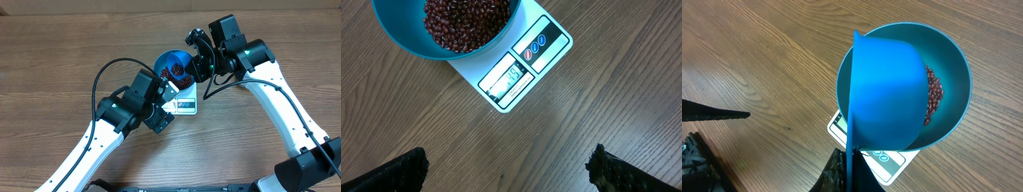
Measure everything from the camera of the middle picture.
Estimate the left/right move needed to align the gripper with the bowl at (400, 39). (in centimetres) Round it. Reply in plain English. Roughly 12 cm left for the bowl at (400, 39).
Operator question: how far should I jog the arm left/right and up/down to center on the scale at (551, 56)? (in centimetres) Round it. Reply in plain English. Translate 6 cm right and 1 cm up.
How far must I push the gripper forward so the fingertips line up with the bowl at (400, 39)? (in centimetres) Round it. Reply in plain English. Looks like 13 cm.
